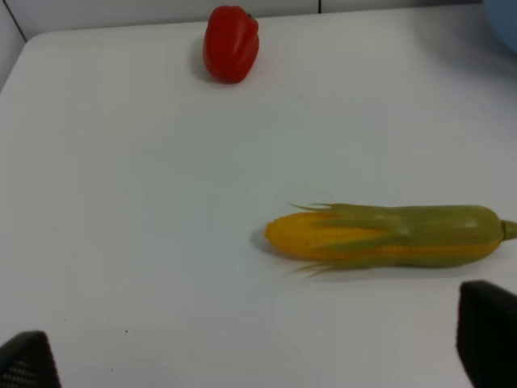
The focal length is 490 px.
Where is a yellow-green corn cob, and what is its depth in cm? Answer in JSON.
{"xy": [340, 236], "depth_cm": 32.4}
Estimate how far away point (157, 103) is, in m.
0.47
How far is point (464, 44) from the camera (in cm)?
50.3
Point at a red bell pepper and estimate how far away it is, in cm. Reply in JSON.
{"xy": [230, 48], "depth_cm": 45.9}
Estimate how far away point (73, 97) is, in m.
0.49
